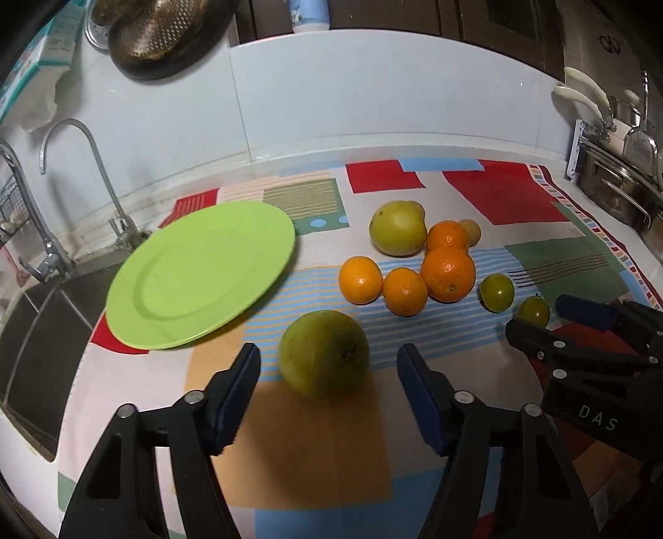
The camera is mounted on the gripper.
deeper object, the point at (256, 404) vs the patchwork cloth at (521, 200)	the patchwork cloth at (521, 200)
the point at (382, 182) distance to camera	34.1 centimetres
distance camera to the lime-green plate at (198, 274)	23.2 centimetres
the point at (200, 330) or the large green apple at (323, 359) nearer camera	the large green apple at (323, 359)
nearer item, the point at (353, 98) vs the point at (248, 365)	the point at (248, 365)
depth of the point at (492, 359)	14.0 centimetres
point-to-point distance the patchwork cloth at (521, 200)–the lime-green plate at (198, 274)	44.1 centimetres
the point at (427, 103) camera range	32.5 centimetres
